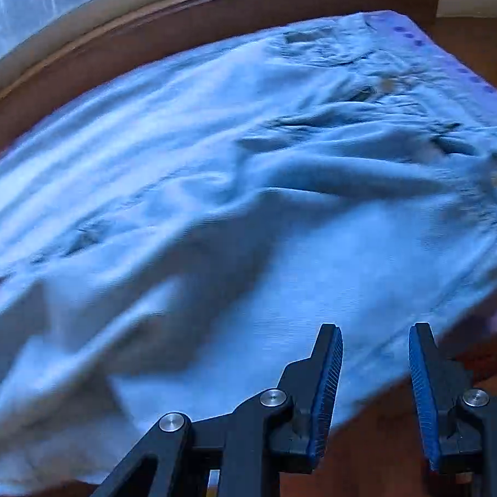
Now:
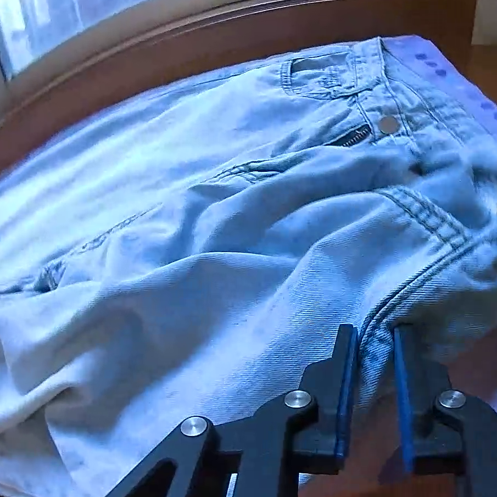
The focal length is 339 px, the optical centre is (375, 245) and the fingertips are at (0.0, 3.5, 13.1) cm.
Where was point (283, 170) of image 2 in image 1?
[315, 125]
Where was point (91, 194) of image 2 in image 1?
[109, 162]
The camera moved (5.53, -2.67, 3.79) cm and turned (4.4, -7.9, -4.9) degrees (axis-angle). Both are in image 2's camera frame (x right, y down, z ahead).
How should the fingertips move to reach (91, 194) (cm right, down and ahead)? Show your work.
Same point in image 1: (109, 162)
Lens distortion: too large to triangulate
Depth by eye ≈ 21.2 cm
Right of the camera ≈ -24.5 cm
Down from the camera ≈ -4.4 cm
From the fingertips = (right, down, depth) - fingertips = (-24.5, -4.4, 21.2) - (0.0, 3.5, 13.1) = (-24.5, -7.9, 8.1) cm
Between the fingers? no
